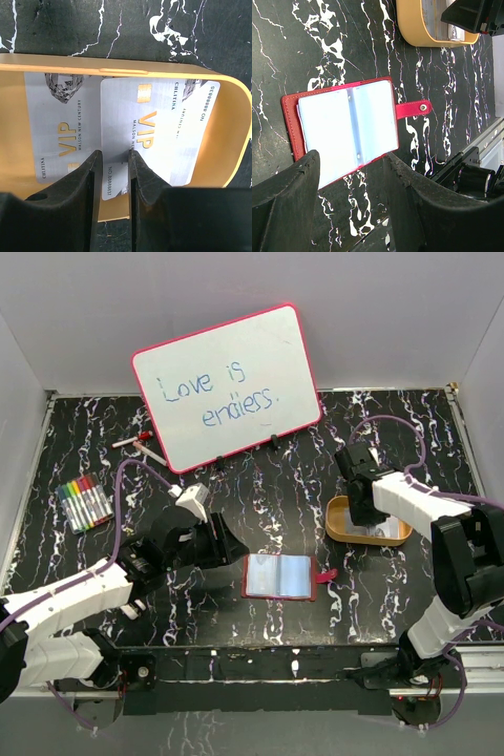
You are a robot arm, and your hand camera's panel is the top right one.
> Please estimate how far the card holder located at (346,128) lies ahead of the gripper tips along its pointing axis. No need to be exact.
83 millimeters
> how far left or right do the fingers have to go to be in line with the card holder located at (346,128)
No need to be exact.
7 millimeters left
